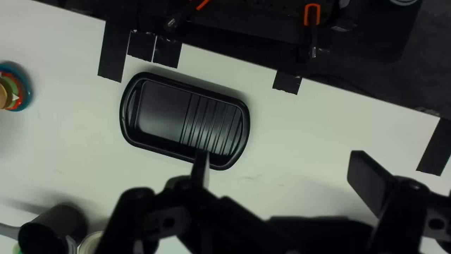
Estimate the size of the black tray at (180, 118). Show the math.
Real size: about 26.1 cm
Edge pixels: (120, 103), (247, 140)
Size in pixels = sqrt((247 - 120)^2 + (140 - 103)^2) = 132 px
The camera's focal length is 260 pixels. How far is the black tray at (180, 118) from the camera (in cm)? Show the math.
Depth = focal length * real size / size in pixels = 260 * 26.1 / 132 = 51.4 cm
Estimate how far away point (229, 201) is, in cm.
9.8
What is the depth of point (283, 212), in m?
0.578
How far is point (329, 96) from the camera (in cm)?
50.7
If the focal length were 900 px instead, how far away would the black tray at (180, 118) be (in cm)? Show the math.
Depth = focal length * real size / size in pixels = 900 * 26.1 / 132 = 178.0 cm
